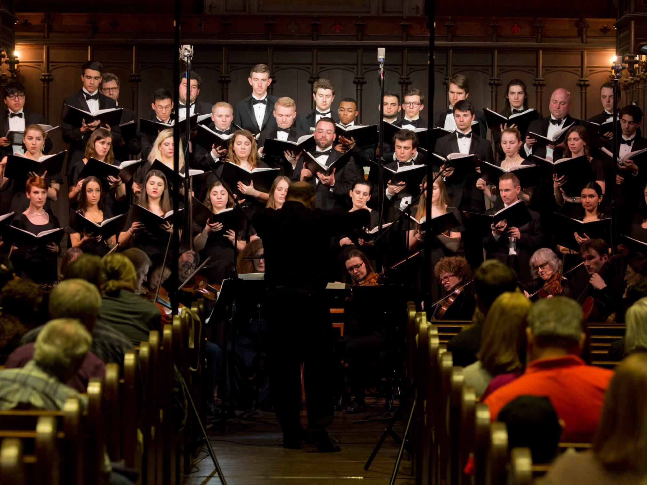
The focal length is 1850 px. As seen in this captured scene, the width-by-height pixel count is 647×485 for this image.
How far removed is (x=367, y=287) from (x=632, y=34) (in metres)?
11.2

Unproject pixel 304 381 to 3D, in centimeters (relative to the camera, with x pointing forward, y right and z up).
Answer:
(880, -9, -66)

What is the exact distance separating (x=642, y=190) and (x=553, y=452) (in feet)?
31.5

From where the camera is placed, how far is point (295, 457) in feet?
27.5

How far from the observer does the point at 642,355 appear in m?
3.28

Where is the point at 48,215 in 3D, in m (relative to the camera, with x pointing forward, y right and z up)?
(12.58, -1.88, 0.18)

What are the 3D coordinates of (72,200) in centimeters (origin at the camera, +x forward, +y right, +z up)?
(1312, -178, 30)

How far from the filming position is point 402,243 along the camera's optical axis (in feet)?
39.8

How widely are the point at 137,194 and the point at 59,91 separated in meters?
8.49

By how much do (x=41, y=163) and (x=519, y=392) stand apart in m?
8.18

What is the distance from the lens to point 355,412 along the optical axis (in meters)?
10.5

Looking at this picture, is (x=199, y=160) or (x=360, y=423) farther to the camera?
(x=199, y=160)

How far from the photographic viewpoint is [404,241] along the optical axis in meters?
12.2

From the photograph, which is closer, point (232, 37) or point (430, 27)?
point (430, 27)

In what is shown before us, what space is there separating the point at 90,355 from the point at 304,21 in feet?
51.3

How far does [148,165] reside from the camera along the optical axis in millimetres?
13226

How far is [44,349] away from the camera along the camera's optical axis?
193 inches

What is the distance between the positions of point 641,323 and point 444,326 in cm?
283

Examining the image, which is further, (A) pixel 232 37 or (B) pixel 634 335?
(A) pixel 232 37

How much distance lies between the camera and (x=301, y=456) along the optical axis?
27.7 feet

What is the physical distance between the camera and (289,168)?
13.5 meters

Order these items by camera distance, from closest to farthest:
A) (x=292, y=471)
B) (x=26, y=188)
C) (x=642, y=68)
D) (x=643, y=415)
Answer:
1. (x=643, y=415)
2. (x=292, y=471)
3. (x=26, y=188)
4. (x=642, y=68)

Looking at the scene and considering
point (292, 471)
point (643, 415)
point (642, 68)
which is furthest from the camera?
point (642, 68)
